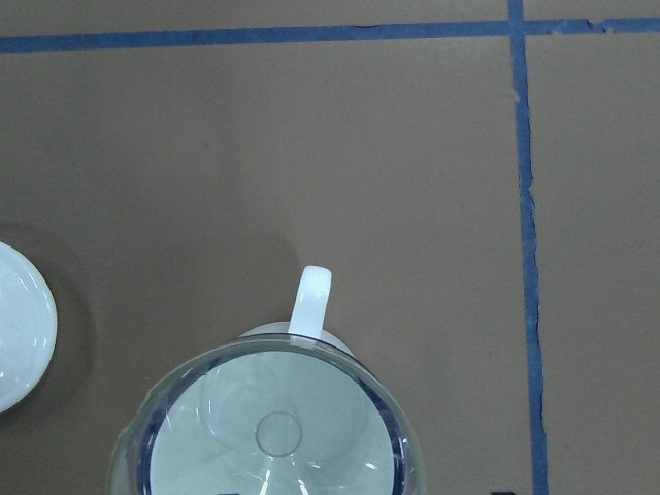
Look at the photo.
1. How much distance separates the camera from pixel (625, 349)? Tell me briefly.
Somewhere near 11.6 inches.
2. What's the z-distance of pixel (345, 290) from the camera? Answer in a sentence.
The camera is 11.5 inches from pixel (345, 290).
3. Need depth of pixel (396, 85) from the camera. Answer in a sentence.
It's roughly 11.7 inches from the lens.
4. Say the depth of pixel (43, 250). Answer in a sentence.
I'd say 11.4 inches.
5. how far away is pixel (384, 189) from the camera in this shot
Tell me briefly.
11.6 inches, roughly.
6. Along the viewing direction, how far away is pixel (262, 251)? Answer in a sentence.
I'd estimate 11.5 inches.
